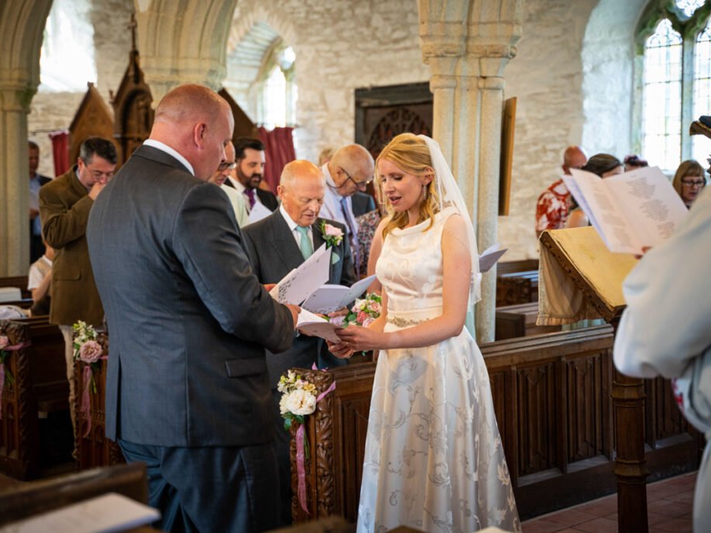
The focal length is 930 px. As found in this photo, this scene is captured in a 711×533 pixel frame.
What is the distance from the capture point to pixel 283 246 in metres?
4.24

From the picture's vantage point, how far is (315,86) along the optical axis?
43.8 feet

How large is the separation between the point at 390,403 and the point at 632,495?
0.95m

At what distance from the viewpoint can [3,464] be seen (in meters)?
5.87

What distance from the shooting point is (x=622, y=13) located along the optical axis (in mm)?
11044

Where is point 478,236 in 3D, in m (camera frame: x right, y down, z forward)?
(0.86, -0.21, 6.49)

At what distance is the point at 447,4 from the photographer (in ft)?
21.0

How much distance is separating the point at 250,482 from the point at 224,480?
8 cm

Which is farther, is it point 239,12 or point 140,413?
point 239,12

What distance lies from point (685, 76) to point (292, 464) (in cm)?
892

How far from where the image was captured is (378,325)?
3796 mm

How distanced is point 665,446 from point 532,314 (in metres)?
1.75

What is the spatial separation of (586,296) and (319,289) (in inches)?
37.2

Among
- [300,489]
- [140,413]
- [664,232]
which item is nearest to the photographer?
[664,232]

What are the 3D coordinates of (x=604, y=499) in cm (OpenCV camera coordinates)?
(132, 124, 494)

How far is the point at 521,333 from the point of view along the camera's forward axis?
639cm

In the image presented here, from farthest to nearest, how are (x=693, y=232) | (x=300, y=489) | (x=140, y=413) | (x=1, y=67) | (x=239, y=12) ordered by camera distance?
(x=239, y=12) > (x=1, y=67) > (x=300, y=489) > (x=140, y=413) > (x=693, y=232)

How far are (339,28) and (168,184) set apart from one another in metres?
10.8

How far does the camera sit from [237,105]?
445 inches

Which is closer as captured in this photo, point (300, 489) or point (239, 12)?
point (300, 489)

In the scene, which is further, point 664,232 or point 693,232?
point 664,232

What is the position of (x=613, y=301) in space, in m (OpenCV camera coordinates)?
(0.86, 0.12, 3.09)

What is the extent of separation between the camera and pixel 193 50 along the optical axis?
868 centimetres
